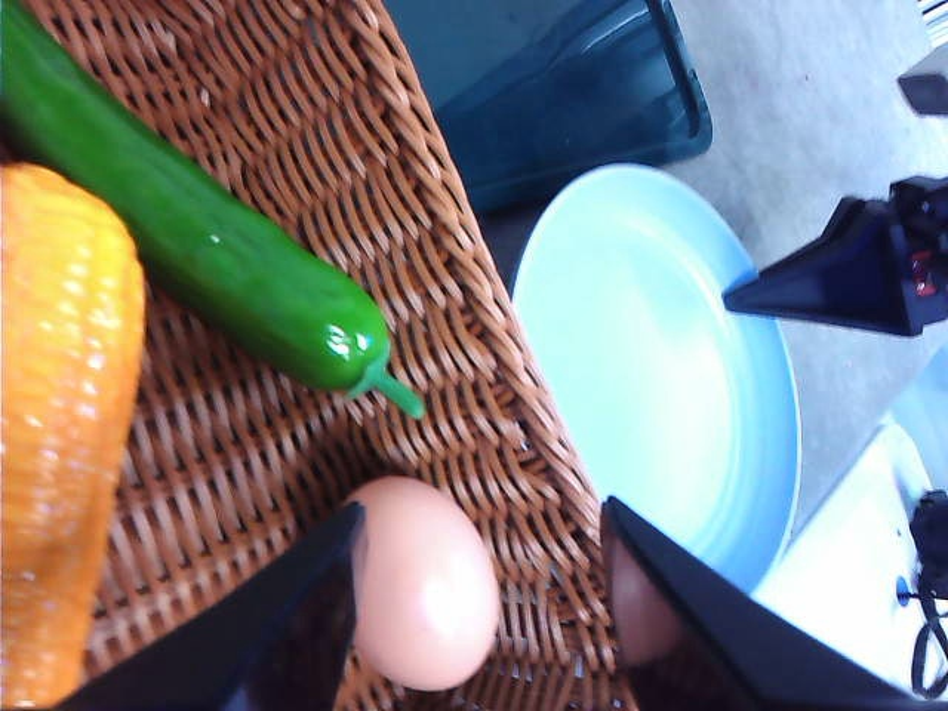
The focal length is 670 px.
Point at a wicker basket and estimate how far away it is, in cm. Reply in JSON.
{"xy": [294, 99], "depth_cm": 20.0}
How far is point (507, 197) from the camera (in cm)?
28.6
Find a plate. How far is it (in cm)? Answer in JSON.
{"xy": [673, 385], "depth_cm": 33.5}
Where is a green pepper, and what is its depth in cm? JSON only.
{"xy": [209, 248], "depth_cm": 17.2}
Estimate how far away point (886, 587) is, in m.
0.428
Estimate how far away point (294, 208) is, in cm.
20.8
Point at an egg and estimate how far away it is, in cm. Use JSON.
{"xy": [422, 569], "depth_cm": 17.7}
